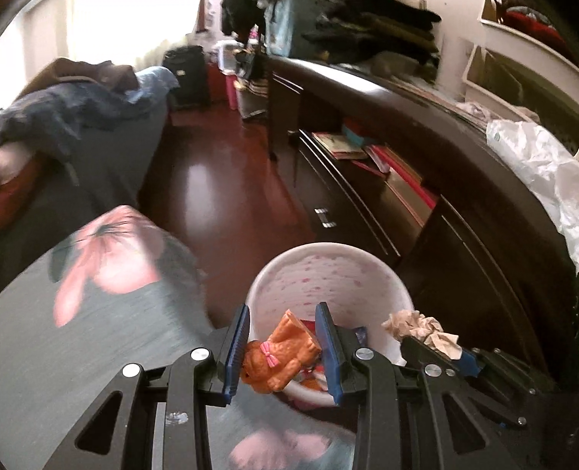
[INFO] camera-to-pixel x=161, y=260 distance: 299 mm
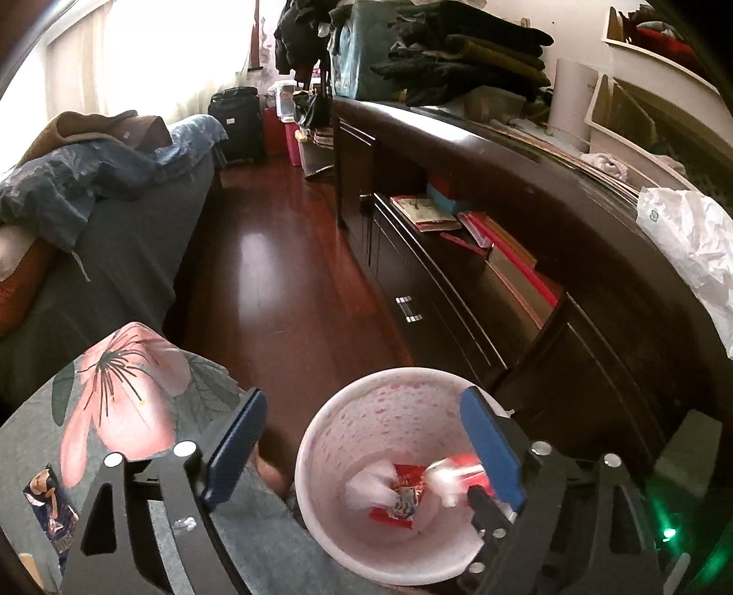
[INFO] camera-to-pixel x=357, y=530 distance: 323 mm
